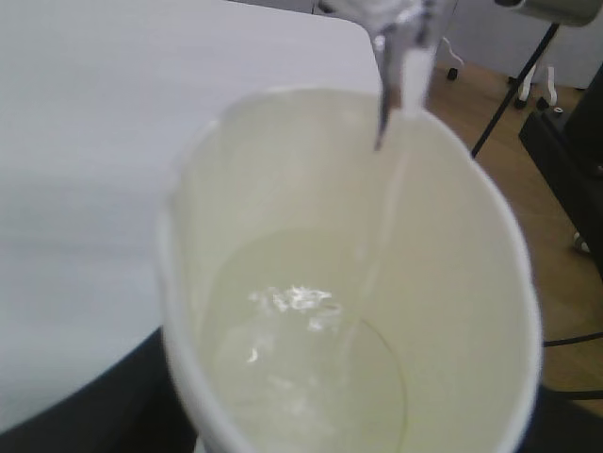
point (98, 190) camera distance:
258 millimetres
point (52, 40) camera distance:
364 millimetres
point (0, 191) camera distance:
245 millimetres
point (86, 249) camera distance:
228 millimetres
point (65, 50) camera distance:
357 millimetres
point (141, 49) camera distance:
378 millimetres
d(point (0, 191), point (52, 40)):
174 millimetres
